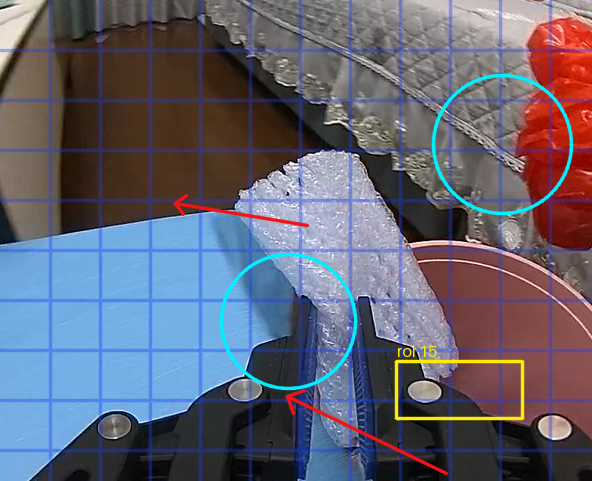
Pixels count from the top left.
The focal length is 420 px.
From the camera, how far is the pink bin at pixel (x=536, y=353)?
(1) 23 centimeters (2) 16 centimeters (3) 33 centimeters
3
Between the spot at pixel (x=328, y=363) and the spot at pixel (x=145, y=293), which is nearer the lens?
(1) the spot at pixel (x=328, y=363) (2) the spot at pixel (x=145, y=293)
1
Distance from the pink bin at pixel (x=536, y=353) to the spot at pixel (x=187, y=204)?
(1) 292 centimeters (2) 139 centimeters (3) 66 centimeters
3
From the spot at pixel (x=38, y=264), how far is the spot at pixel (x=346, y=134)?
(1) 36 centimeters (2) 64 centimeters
2
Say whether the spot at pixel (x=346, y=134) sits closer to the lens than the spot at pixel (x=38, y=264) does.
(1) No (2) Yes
1
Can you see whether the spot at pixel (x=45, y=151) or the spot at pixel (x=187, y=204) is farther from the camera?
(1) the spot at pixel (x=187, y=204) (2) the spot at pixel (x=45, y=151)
1
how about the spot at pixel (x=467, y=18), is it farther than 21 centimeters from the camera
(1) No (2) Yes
2
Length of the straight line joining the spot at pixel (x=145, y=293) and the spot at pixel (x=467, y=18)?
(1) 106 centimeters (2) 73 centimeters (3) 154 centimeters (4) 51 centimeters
4
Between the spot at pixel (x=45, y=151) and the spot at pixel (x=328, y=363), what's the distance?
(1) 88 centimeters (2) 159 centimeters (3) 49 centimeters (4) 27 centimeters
3
